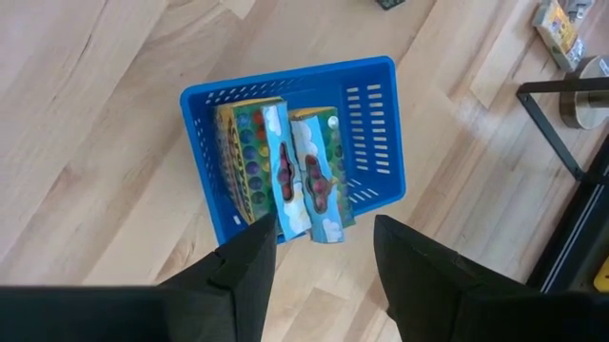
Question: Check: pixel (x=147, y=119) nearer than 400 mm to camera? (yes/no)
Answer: Yes.

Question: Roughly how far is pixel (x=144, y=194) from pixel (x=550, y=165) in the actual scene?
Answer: I'd say 510 mm.

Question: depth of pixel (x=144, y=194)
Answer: About 228 mm from the camera.

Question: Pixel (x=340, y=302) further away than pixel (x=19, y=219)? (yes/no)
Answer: Yes.

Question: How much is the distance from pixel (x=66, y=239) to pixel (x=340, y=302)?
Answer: About 248 mm.

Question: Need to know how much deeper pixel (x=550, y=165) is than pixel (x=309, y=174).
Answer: 270 mm.

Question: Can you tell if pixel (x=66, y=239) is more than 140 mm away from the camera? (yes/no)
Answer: Yes.

